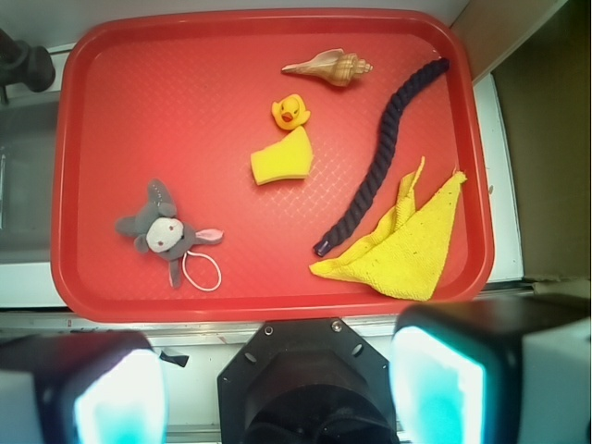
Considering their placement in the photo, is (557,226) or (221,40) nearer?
(557,226)

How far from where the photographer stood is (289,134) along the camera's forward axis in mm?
275

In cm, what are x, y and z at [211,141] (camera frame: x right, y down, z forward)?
(-6.7, -8.3, 29.4)

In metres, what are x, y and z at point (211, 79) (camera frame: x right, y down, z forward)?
(-0.070, -0.147, 0.299)

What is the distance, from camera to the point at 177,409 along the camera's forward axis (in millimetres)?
275

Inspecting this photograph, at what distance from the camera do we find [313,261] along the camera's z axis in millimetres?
286

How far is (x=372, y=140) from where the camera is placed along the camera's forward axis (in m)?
0.30

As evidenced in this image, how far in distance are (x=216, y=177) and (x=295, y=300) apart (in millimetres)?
136

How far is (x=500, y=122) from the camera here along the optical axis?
0.31 m

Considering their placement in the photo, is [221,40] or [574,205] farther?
[221,40]

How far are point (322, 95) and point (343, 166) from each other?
7.4 centimetres

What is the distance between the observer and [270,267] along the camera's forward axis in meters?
0.28

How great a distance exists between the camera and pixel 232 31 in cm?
30.2

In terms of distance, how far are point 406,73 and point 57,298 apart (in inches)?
16.33

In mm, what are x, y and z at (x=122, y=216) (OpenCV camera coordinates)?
(-150, -9, 285)

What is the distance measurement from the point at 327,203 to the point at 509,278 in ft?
0.66

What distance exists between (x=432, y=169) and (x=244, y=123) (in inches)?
7.51

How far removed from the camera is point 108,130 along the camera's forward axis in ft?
0.96

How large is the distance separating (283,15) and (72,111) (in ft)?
0.75

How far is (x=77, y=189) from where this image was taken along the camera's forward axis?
0.28 meters
